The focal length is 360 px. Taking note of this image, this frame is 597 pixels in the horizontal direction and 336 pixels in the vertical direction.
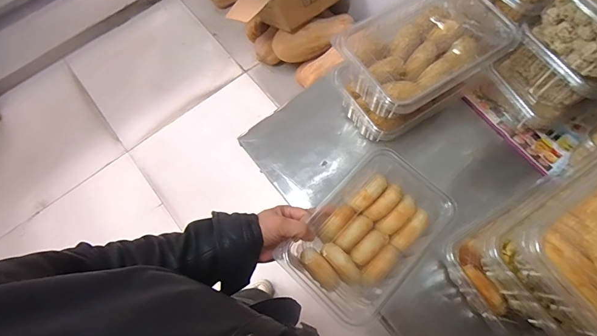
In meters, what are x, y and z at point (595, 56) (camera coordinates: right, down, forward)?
(0.339, -0.127, 0.420)

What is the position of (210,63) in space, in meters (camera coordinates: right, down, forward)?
(-0.402, -0.473, 1.616)

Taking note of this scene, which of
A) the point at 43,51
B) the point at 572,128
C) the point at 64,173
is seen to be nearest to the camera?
the point at 572,128

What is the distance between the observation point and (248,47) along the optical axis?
1.579 meters

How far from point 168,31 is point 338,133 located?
4.634 ft

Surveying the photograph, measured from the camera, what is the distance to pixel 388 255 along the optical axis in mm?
469

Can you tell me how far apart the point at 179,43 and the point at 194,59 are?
4.96 inches

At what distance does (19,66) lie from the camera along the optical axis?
62.67 inches

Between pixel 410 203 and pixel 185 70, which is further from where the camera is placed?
pixel 185 70

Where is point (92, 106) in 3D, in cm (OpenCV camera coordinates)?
(-88.7, -26.6, 152.2)

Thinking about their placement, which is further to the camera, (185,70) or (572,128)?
(185,70)

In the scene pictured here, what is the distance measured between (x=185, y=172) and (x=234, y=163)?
8.45 inches

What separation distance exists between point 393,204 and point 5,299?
42.0cm

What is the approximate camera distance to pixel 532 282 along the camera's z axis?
1.230 feet

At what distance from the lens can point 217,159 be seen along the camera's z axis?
1573 millimetres

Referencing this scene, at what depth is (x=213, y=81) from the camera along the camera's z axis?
158.1 cm

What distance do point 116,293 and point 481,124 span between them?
74.0 centimetres

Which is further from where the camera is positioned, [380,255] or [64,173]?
[64,173]

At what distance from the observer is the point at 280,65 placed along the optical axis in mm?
1574

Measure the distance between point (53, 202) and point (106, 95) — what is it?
493 mm

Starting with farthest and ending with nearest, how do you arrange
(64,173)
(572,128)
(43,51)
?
(43,51), (64,173), (572,128)

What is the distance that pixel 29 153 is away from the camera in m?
1.496

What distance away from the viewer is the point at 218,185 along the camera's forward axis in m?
1.588
